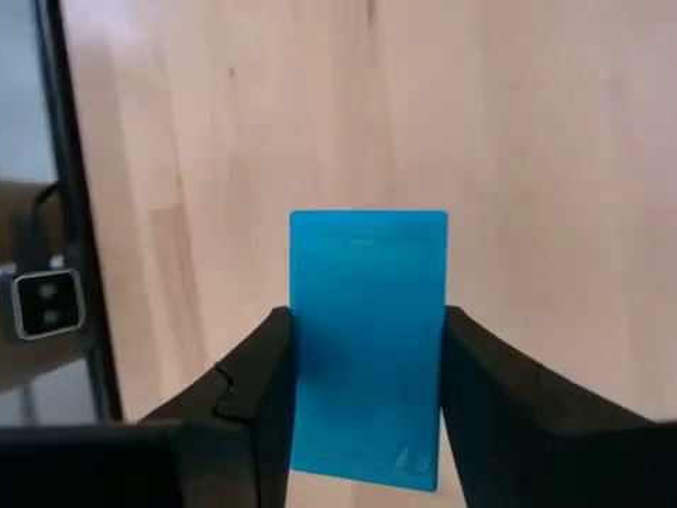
range offset the point at column 432, row 103 behind the point at column 428, row 233: 12 cm
the point at column 47, row 189 observed depth: 33 cm
distance the point at column 47, row 189 to the point at column 353, row 271: 33 cm
lens-to-point at column 353, row 271 distance: 10 cm
distance camera to the point at column 282, row 380: 8 cm
